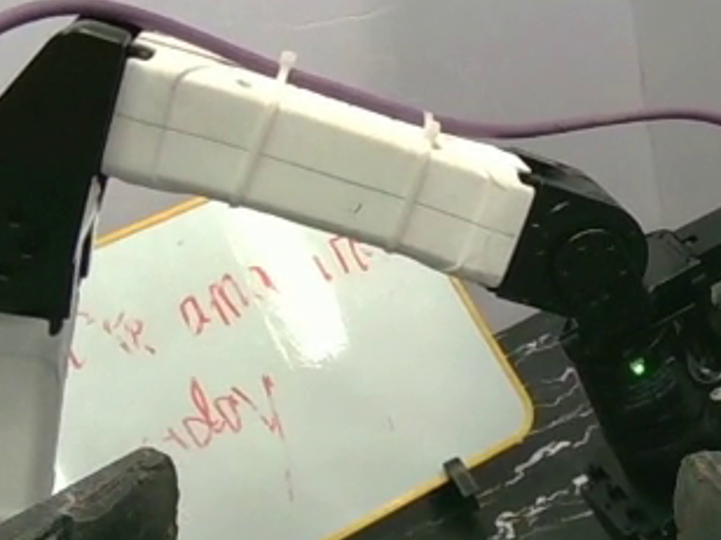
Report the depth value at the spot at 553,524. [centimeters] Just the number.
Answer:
70
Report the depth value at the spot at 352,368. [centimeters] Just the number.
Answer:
75
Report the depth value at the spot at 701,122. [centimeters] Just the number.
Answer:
99
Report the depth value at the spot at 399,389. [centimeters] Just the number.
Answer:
75
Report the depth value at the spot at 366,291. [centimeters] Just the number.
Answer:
78
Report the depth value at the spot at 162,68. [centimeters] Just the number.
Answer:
41
